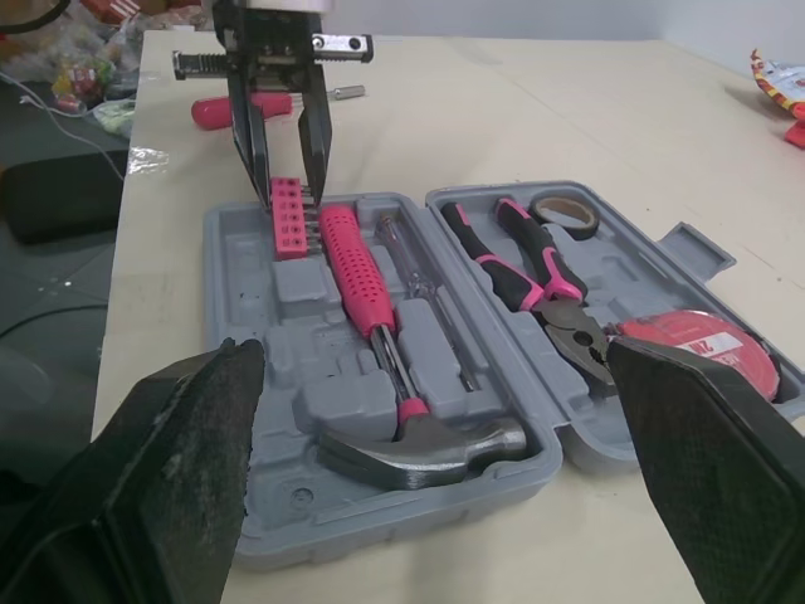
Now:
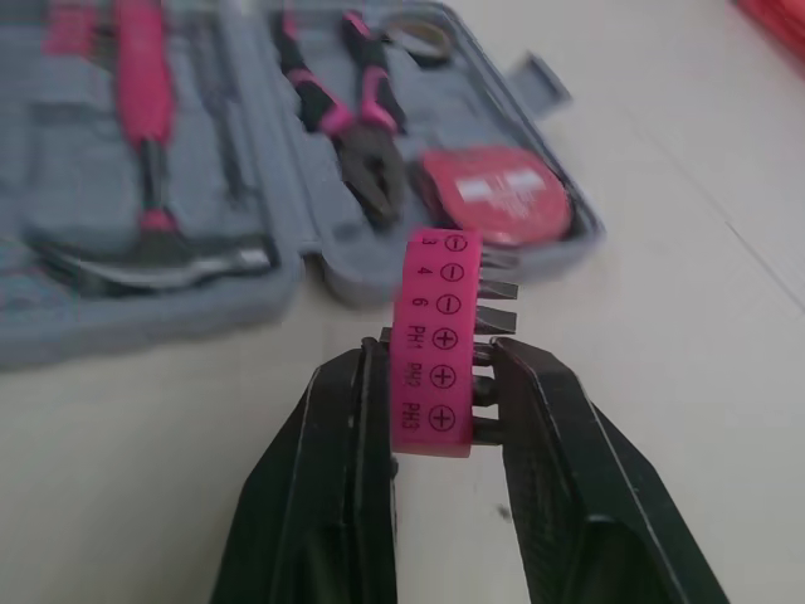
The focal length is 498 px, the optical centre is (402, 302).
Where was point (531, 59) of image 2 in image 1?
[682, 227]
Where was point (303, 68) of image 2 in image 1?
[486, 250]
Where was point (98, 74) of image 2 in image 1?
[325, 271]
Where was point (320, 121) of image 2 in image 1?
[522, 299]
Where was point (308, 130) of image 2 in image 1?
[510, 307]
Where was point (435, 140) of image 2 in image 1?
[616, 307]
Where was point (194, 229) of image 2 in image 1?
[445, 412]
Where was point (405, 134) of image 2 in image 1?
[585, 302]
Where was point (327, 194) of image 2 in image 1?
[552, 369]
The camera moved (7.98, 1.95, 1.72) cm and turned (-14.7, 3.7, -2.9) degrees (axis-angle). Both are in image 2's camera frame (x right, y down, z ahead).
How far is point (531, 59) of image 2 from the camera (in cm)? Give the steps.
In image 1: (682, 227)
Lens distortion: small
Corrected for the turn = (682, 227) rotated by (14.7, -3.7, 2.9) degrees = (666, 108)
Parallax in x = 666 - 531 = 135 px
Pixels from centre = 666 - 402 = 264 px
Depth = (focal length * move right - pixels from centre * move ahead) / parallax = (498 * 7.98 - 264 * 1.72) / 135 = (3974.04 - 454.08) / 135 = 3519.96 / 135 = 26.1 cm
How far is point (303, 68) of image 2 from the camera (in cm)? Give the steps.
In image 1: (486, 250)
Lens distortion: small
Corrected for the turn = (486, 250) rotated by (14.7, -3.7, 2.9) degrees = (463, 119)
Parallax in x = 463 - 303 = 160 px
Pixels from centre = 463 - 402 = 61 px
Depth = (focal length * move right - pixels from centre * move ahead) / parallax = (498 * 7.98 - 61 * 1.72) / 160 = (3974.04 - 104.92) / 160 = 3869.12 / 160 = 24.2 cm
